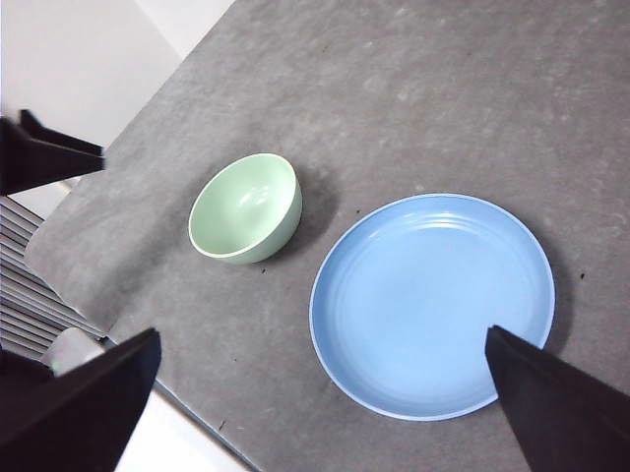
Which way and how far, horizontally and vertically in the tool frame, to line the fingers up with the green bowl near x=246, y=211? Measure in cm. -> Left 9.3 centimetres; down 9.8 centimetres
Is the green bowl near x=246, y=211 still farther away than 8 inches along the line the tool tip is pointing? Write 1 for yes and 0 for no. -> 1
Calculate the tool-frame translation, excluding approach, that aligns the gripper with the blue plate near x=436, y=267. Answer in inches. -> Right 3.9 inches; down 3.8 inches
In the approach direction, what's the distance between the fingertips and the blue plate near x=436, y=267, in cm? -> 24.9 centimetres
